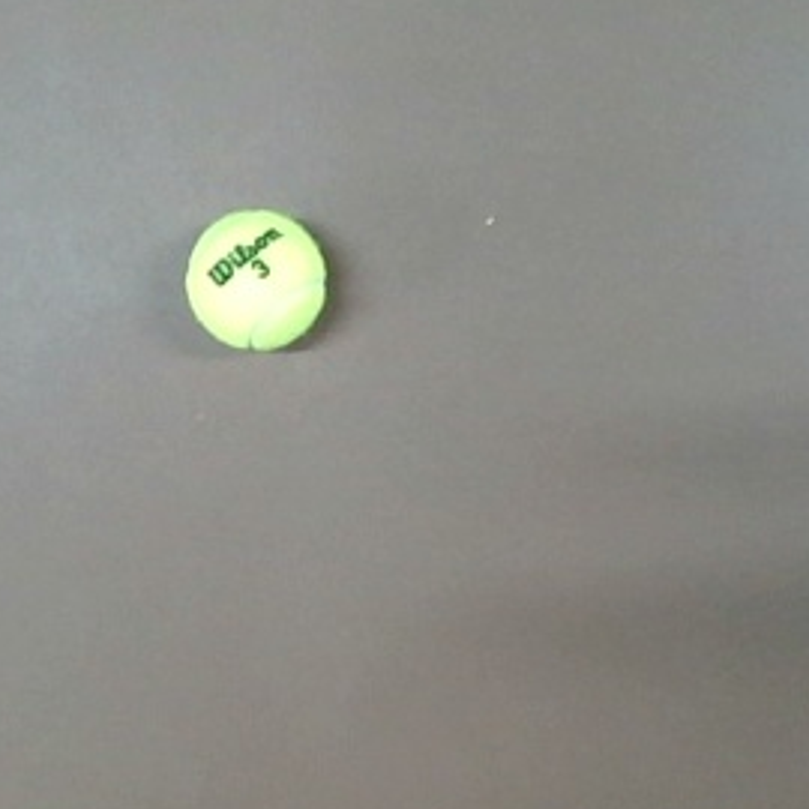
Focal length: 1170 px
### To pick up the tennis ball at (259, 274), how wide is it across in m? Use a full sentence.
The real-world width of the tennis ball at (259, 274) is close to 0.066 meters.

